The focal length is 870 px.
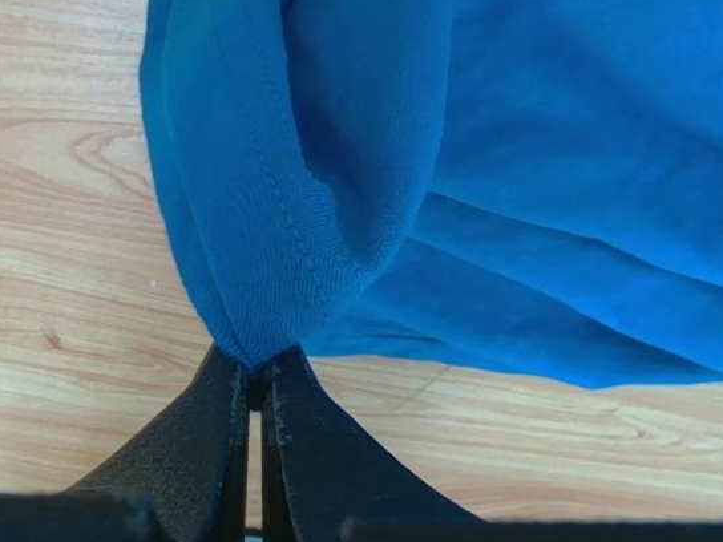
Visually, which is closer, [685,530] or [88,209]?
[685,530]

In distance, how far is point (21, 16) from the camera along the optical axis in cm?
23.6

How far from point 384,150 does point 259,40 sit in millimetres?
29

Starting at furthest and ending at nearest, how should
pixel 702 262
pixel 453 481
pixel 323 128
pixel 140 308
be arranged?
pixel 453 481 > pixel 140 308 > pixel 702 262 > pixel 323 128

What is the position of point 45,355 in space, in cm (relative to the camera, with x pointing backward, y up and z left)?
(-30.8, -3.1, 11.7)

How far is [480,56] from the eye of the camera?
24.6cm

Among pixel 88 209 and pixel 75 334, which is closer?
pixel 88 209

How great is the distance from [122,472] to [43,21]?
19.3 centimetres

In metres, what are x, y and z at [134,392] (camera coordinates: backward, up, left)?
(-0.321, -0.046, 0.086)

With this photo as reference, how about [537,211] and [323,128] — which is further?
[537,211]

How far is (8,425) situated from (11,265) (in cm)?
7.8

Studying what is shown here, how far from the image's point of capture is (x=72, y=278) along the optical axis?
0.29 metres

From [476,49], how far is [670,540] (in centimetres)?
22.4

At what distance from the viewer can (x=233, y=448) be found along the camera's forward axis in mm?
90

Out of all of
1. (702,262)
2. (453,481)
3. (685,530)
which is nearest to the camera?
(685,530)

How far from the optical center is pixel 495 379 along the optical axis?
327 millimetres

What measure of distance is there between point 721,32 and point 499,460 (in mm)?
179

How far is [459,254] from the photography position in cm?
26.8

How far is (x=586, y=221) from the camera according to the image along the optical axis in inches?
10.15

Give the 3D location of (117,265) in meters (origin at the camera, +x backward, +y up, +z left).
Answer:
(-0.288, 0.002, 0.084)

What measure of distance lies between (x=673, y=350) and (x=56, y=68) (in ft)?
0.69

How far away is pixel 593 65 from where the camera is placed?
0.25 meters

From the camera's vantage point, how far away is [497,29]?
0.24m
